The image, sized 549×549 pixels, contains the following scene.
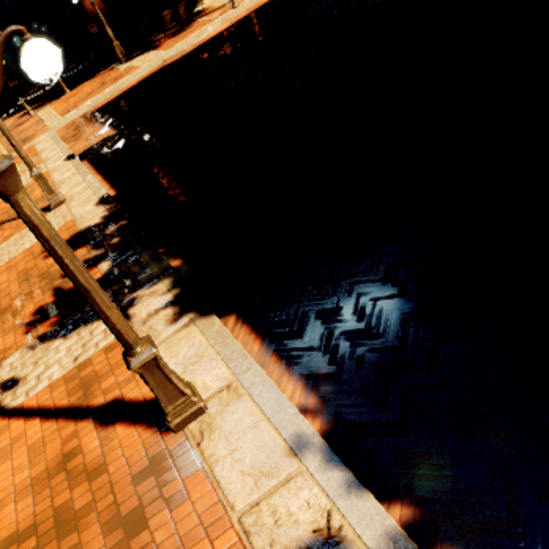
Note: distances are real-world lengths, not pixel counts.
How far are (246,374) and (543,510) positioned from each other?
8.13ft

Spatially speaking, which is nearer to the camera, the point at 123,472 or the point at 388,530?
the point at 388,530

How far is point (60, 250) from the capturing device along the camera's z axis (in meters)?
3.46

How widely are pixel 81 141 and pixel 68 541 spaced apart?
46.5ft

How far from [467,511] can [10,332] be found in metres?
6.73

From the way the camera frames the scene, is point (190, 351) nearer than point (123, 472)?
No

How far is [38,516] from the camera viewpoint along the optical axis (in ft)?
13.8

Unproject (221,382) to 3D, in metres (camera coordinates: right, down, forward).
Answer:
(-0.52, 1.05, 4.69)

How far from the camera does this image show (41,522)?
4140 mm

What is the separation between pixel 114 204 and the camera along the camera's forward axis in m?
9.63

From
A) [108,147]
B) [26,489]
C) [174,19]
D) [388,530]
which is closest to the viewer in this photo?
[388,530]

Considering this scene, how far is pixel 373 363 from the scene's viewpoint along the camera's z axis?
4404 millimetres

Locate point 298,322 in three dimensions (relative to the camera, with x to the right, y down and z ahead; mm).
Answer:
(217, 522, 5175)

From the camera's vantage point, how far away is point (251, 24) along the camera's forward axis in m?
18.1

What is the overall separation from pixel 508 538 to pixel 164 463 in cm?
262

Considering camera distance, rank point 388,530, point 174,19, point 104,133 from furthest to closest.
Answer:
point 174,19 > point 104,133 > point 388,530

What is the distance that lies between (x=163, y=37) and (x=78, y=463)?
77.7 feet

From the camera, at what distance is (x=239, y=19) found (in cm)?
1980

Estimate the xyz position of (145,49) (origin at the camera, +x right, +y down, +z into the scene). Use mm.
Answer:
(-5992, -10004, 23506)

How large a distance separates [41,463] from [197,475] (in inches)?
76.2

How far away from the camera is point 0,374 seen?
251 inches

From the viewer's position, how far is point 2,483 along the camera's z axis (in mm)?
4725

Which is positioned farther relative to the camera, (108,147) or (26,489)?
(108,147)
